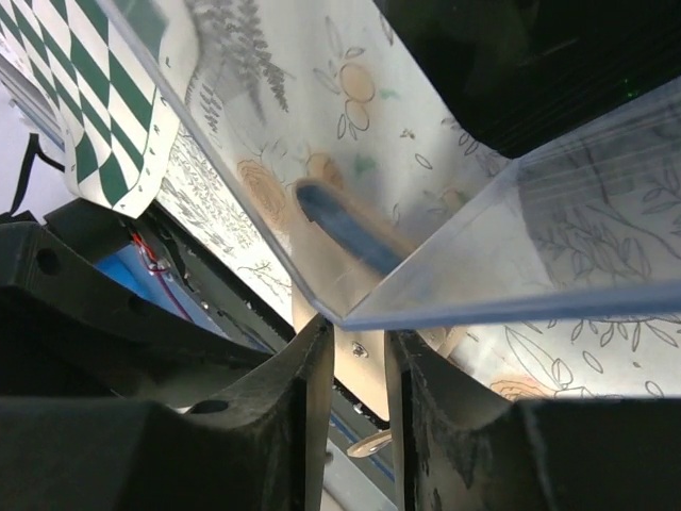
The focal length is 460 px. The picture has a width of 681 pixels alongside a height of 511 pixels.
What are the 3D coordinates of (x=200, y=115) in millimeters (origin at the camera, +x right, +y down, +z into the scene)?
(-63, -64, 213)

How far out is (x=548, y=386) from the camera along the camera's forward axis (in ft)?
0.468

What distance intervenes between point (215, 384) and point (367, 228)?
0.269 ft

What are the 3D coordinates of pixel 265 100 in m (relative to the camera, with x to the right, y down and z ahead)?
(-0.027, -0.056, 0.169)

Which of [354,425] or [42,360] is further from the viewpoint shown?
[354,425]

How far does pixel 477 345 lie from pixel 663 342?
0.064 m

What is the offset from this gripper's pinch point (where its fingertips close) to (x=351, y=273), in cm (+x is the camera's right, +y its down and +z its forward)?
(-0.2, -1.4, 1.2)

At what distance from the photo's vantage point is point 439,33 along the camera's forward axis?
0.310 feet

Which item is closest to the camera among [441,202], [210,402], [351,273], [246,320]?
[210,402]

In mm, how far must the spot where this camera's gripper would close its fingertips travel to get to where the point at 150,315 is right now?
69

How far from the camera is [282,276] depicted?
0.262 metres

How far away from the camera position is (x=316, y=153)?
164 millimetres

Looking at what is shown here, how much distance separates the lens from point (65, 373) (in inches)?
5.75

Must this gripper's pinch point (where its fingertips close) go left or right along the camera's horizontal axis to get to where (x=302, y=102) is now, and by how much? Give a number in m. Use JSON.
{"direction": "left", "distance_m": 0.018}

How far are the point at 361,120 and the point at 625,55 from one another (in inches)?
2.99

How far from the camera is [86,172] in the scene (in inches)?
16.64

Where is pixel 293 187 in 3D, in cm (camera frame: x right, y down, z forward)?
(-1.9, -2.8, 19.1)

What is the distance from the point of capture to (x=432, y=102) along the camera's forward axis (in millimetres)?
112

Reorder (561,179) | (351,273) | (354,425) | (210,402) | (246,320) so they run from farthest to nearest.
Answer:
1. (246,320)
2. (354,425)
3. (351,273)
4. (561,179)
5. (210,402)

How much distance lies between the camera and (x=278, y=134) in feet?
0.578

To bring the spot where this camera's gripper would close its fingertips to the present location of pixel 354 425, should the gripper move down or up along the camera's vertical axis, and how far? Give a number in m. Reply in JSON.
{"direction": "down", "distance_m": 0.103}

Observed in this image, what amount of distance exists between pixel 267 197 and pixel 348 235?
65 millimetres

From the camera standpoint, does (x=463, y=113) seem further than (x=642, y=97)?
Yes

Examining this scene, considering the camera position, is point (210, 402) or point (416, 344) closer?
point (210, 402)

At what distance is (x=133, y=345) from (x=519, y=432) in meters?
0.138

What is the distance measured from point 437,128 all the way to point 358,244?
5.6cm

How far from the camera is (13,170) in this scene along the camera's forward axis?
0.683 metres
